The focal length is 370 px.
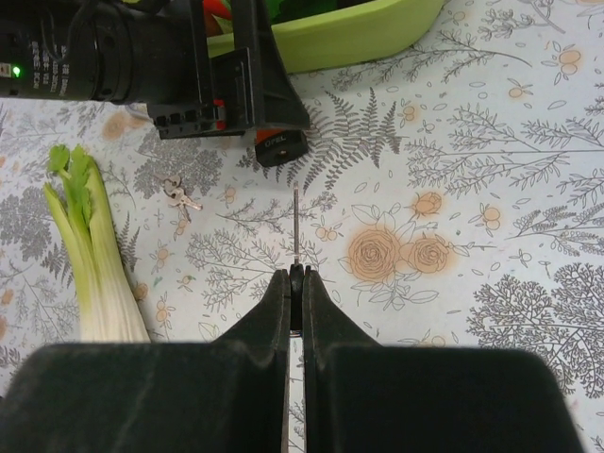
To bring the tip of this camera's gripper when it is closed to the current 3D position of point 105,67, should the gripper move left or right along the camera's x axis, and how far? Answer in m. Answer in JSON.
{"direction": "left", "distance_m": 0.110}

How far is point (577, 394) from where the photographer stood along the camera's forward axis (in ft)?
0.713

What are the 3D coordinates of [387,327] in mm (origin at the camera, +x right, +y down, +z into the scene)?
(62, 71, 269)

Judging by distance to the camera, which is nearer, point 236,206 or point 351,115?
point 351,115

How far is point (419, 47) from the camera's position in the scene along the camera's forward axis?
1.042ft

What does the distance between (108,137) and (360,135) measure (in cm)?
32.4

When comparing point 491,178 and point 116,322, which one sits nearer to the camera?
point 491,178

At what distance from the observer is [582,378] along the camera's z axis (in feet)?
0.715

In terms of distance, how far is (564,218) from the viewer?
24.3cm

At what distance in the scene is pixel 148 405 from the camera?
0.102 ft

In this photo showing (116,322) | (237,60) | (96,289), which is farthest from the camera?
(96,289)

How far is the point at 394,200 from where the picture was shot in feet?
0.958

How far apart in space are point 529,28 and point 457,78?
0.063 m

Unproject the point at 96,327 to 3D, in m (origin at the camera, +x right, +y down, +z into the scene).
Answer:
(-0.182, 0.086, 0.326)

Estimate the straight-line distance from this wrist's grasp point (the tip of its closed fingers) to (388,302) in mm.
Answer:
145

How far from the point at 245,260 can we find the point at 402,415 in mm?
307

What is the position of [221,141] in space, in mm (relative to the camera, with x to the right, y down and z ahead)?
(-83, -92, 381)

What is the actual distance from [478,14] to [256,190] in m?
0.240

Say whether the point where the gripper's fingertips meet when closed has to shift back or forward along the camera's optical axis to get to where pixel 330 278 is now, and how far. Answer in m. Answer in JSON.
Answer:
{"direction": "forward", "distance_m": 0.146}

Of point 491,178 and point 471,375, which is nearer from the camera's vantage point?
point 471,375

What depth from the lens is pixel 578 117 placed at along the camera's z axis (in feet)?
0.837

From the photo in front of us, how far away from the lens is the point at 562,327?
22.8 cm

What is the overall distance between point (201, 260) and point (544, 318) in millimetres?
277

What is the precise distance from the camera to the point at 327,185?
0.319 metres

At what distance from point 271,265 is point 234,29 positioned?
0.593 ft

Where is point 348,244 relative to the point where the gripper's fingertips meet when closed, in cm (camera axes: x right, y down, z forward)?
(3.8, -0.8, 14.8)

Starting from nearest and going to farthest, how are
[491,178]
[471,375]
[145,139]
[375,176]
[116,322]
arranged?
[471,375], [491,178], [375,176], [116,322], [145,139]
